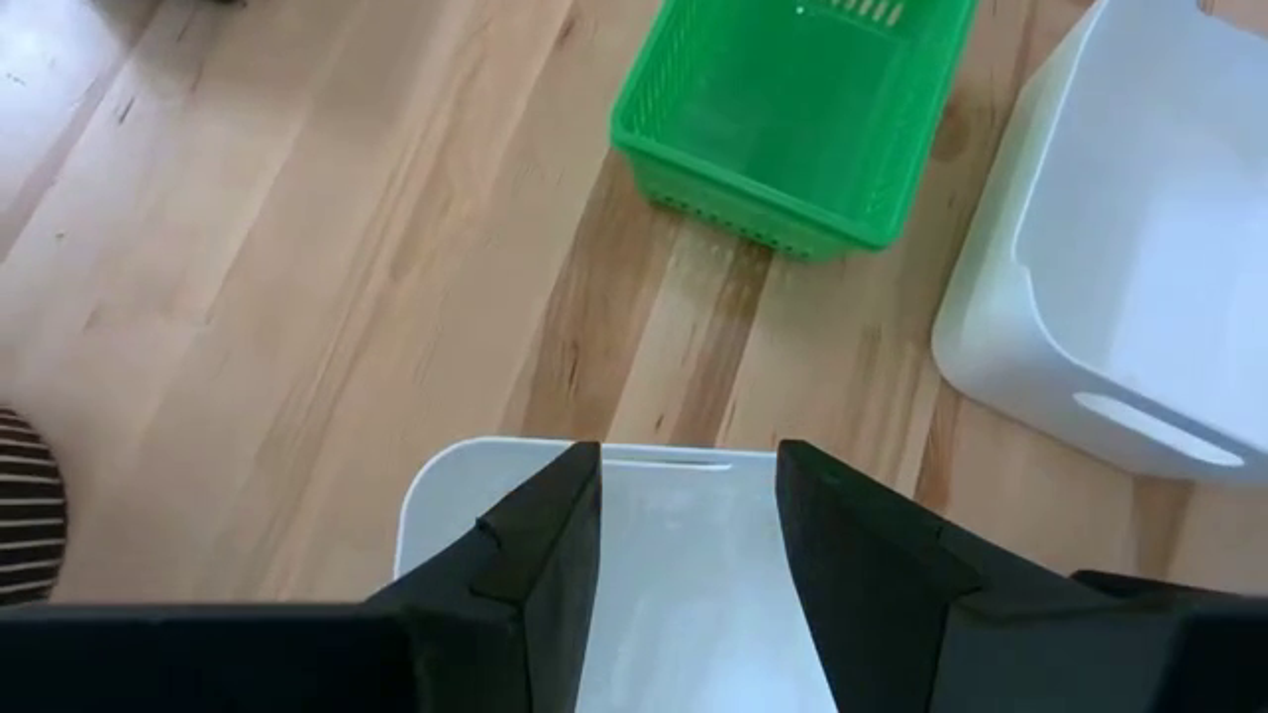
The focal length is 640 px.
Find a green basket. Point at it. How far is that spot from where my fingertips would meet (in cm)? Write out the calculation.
Where the fingertips would meet: at (698, 474), depth ≈ 11.0 cm
Green basket: at (781, 101), depth ≈ 30.8 cm
Ahead = object depth - fingertip depth = 30.8 - 11.0 = 19.8 cm
Right of the fingertips ≈ 5.9 cm
Down from the fingertips ≈ -14.5 cm
Distance = √(ahead² + right² + down²) = √(19.8² + 5.9² + (-14.5)²) = 25.2 cm
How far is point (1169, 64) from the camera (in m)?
0.298
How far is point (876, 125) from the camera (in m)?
0.306
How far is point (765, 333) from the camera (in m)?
0.286
